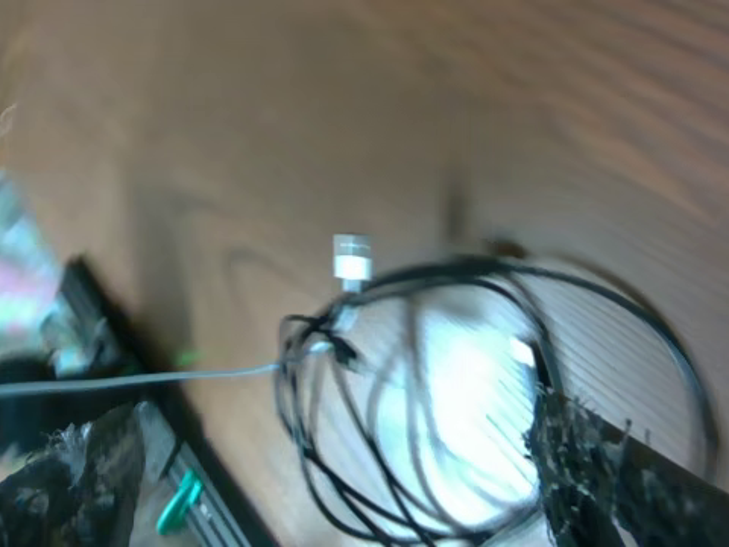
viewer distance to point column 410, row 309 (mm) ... 336
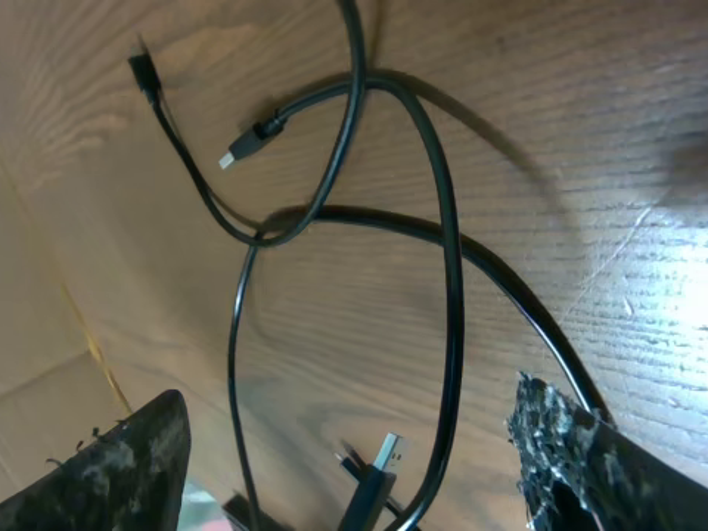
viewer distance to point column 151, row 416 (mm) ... 84
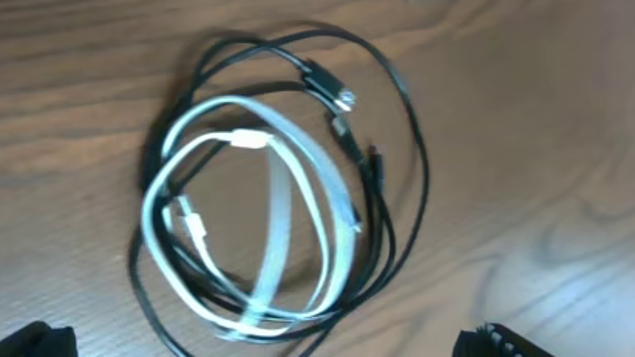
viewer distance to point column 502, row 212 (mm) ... 431
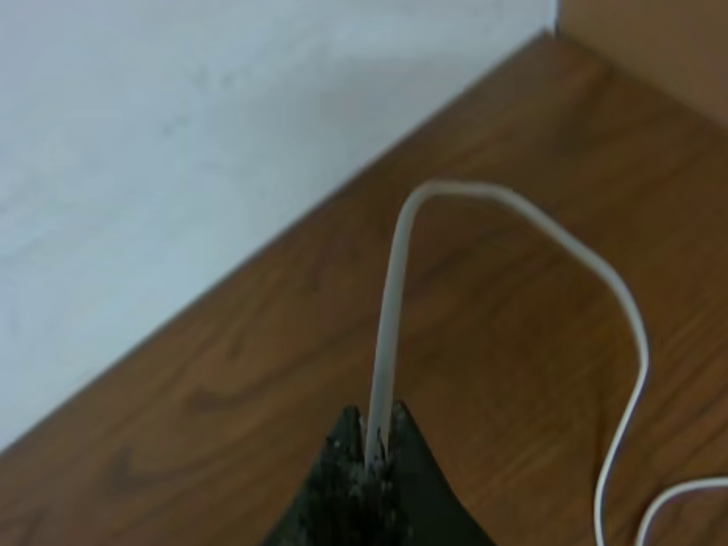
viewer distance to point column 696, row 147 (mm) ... 342
